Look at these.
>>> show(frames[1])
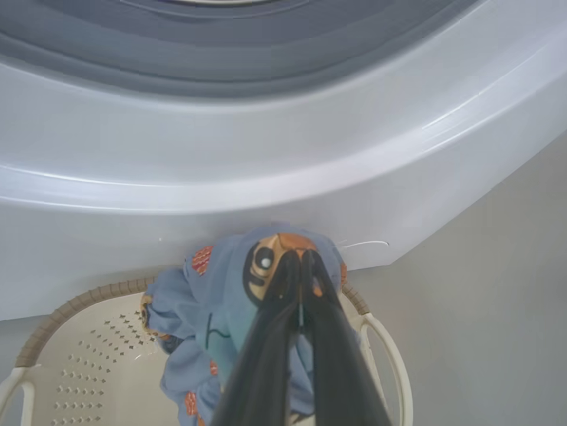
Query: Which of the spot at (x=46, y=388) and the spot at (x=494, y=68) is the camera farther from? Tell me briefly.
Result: It's the spot at (x=46, y=388).
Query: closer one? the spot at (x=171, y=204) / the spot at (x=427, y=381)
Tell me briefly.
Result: The spot at (x=171, y=204), it seems.
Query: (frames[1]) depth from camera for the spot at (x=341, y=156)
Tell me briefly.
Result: The depth is 7.8 inches.
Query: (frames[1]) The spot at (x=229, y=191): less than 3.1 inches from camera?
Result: Nope
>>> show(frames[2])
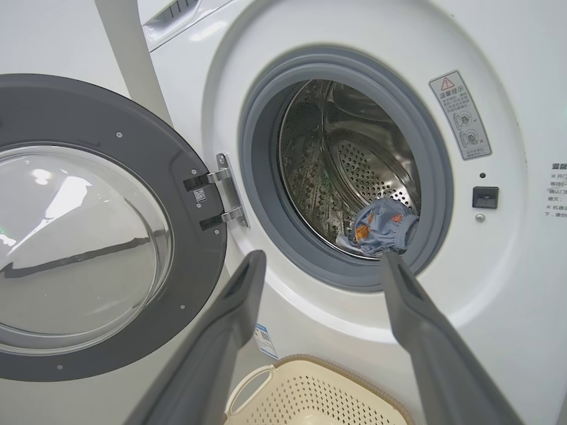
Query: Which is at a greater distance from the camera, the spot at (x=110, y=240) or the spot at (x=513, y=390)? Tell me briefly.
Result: The spot at (x=110, y=240) is more distant.
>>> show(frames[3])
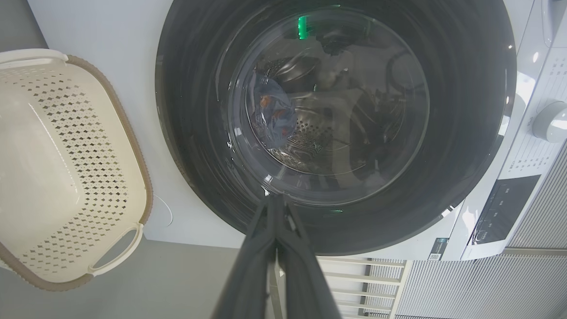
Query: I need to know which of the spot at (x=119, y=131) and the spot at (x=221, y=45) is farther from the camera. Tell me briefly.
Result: The spot at (x=119, y=131) lies farther out.
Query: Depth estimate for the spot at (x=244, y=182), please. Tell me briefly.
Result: Estimated at 15.2 inches.
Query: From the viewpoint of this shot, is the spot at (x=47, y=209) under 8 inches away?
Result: Nope
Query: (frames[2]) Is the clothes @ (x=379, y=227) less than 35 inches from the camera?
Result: Yep
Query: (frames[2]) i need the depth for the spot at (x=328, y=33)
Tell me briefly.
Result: Estimated at 11.2 inches.
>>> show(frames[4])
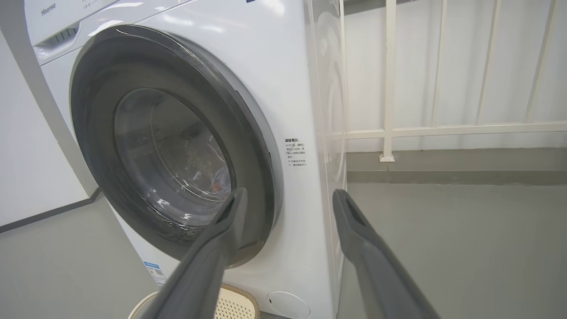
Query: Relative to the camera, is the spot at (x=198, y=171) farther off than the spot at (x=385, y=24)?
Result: Nope
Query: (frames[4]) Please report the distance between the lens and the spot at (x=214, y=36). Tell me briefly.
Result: Estimated at 11.5 inches.
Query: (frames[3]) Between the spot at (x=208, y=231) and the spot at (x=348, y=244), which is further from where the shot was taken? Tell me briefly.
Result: It's the spot at (x=208, y=231).
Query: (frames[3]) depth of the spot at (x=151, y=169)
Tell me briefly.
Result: 17.0 inches, roughly.
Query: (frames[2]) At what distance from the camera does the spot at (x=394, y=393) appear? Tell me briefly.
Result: 16.2 inches.
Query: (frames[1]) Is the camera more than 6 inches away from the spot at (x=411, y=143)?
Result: Yep
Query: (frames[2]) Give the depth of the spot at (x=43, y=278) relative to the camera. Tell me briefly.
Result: Roughly 15.7 inches from the viewpoint.
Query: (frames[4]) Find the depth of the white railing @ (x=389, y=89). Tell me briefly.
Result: Somewhere near 36.0 inches.
